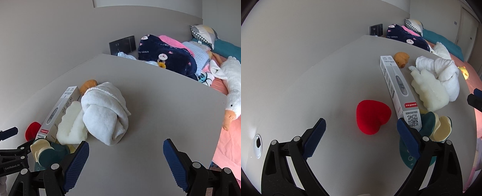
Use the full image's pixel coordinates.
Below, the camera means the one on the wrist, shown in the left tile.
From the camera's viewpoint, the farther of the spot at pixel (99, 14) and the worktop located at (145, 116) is the spot at pixel (99, 14).
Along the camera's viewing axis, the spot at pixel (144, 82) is 28.2 cm out.
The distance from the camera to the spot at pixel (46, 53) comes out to 32.6 cm.
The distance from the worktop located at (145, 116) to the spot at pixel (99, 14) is 44.5 cm.
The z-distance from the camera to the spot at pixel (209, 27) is 116.7 cm.
